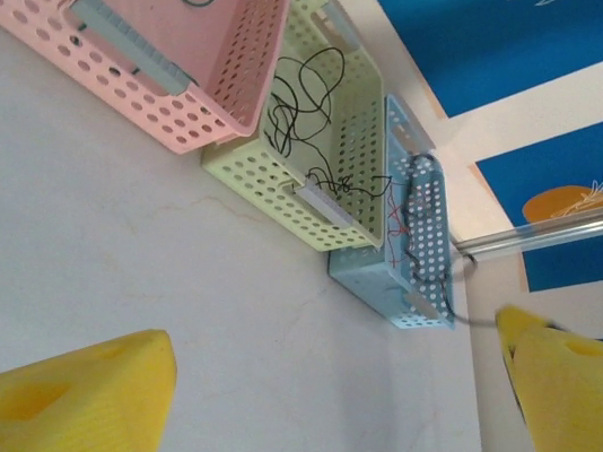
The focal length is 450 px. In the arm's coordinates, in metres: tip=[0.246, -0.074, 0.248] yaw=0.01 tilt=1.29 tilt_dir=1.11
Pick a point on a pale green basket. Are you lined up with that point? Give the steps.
Pale green basket: at (267, 177)
Going straight down, the gripper lands: left of the image
Error right in the image ≈ 0.163 m
Error up in the image ≈ 0.206 m
Image right, in the arm's axes = (cos(yaw), sin(yaw)) = (cos(0.01), sin(0.01)) = (1.000, 0.010)
Image up, in the arm's axes = (-sin(yaw), cos(yaw)) = (-0.010, 1.000)
Move = error right × image right + error up × image up = 0.163 × (1.000, 0.010) + 0.206 × (-0.010, 1.000) = (0.161, 0.208) m
Target = tip + move = (0.246, -0.074) + (0.161, 0.208) = (0.407, 0.134) m
Length of the move = √(0.161² + 0.208²) = 0.263 m
Lined up (within 0.02 m)? 0.263 ≥ 0.02, so no
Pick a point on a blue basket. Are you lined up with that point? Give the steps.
Blue basket: at (377, 276)
Going straight down, the gripper lands: left of the image
Error right in the image ≈ 0.346 m
Error up in the image ≈ 0.170 m
Image right, in the arm's axes = (cos(yaw), sin(yaw)) = (cos(0.01), sin(0.01)) = (1.000, 0.010)
Image up, in the arm's axes = (-sin(yaw), cos(yaw)) = (-0.010, 1.000)
Move = error right × image right + error up × image up = 0.346 × (1.000, 0.010) + 0.170 × (-0.010, 1.000) = (0.344, 0.173) m
Target = tip + move = (0.246, -0.074) + (0.344, 0.173) = (0.590, 0.099) m
Length of the move = √(0.344² + 0.173²) = 0.385 m
Lined up (within 0.02 m)? 0.385 ≥ 0.02, so no
